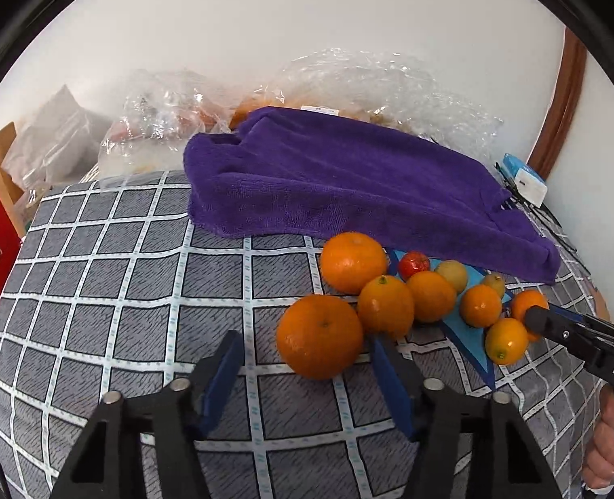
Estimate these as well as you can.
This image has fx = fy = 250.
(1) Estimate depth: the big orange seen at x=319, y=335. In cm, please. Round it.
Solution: Close to 10 centimetres.
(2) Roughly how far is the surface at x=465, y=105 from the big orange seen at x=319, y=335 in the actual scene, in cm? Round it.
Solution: About 48 centimetres, straight-line.
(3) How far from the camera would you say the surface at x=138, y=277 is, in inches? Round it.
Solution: It's roughly 5 inches from the lens.
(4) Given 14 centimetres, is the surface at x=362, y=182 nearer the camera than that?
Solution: No
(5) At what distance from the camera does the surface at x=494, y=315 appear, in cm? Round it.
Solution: Estimated at 13 centimetres.
